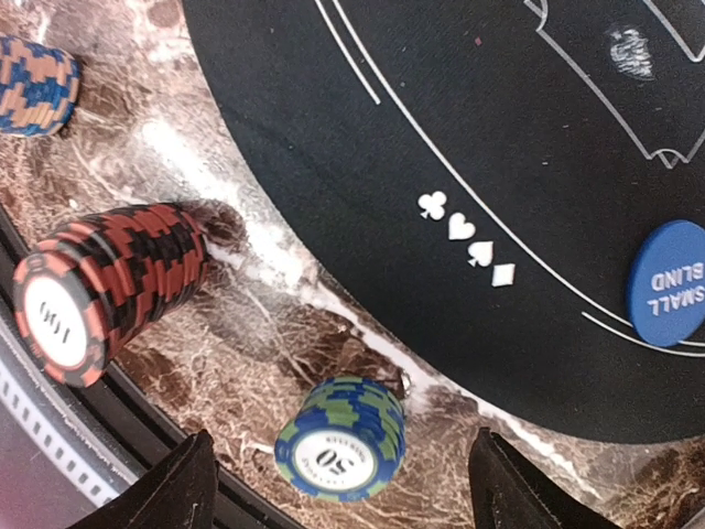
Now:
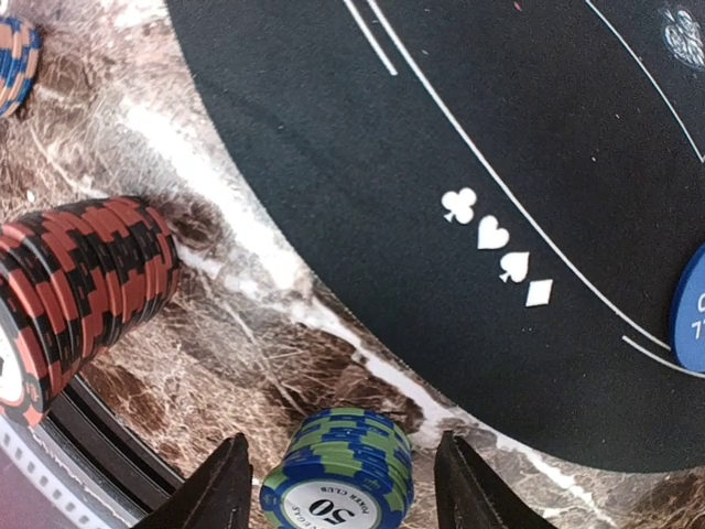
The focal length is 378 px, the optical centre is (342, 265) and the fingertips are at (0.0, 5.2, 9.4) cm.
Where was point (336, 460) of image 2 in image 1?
[338, 414]
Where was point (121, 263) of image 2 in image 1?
[166, 254]
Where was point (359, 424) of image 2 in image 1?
[358, 388]
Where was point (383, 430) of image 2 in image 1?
[378, 394]
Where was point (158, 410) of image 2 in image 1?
[185, 387]
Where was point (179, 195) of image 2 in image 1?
[208, 202]
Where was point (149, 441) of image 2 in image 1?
[176, 417]
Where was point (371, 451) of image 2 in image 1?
[367, 407]
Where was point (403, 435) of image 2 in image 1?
[396, 401]
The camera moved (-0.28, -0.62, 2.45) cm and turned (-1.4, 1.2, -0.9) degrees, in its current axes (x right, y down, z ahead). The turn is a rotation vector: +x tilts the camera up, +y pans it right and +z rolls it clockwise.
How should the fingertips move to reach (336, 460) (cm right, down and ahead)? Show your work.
Match in image 1: (338, 414)
Lens distortion: too large to triangulate
Estimated depth ≈ 8.4 cm
Right of the camera ≈ -0.2 cm
Down from the camera ≈ 4.8 cm
Offset = (right, down, depth) - fingertips = (-0.2, 4.8, 8.4) - (0.0, 5.2, 9.4) = (-0.2, -0.4, -1.0) cm
Between the fingers? yes
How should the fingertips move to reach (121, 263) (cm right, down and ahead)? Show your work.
Match in image 1: (166, 254)
Lens distortion: too large to triangulate
Estimated depth ≈ 7.7 cm
Right of the camera ≈ -5.1 cm
Down from the camera ≈ 0.0 cm
Offset = (right, down, depth) - fingertips = (-5.1, 0.0, 7.7) - (0.0, 5.2, 9.4) = (-5.1, -5.2, -1.7) cm
Between the fingers? no
